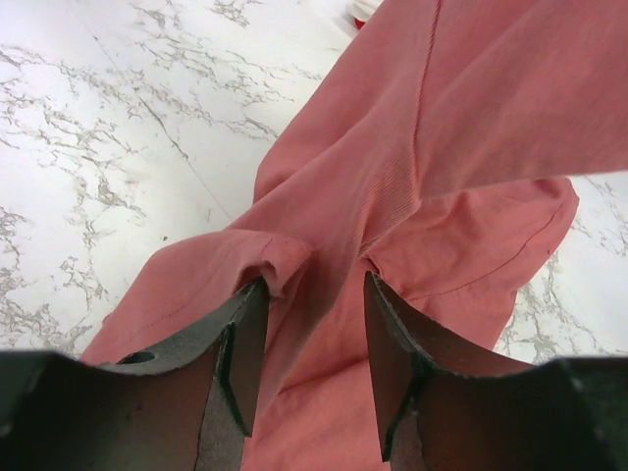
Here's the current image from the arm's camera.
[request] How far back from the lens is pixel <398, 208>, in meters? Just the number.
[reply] 0.134
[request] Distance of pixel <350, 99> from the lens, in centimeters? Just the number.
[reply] 17.1
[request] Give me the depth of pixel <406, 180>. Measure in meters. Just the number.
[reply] 0.130
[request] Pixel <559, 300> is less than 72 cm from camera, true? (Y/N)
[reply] Y
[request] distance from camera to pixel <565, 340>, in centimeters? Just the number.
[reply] 32.8
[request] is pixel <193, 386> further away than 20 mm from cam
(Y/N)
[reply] Y
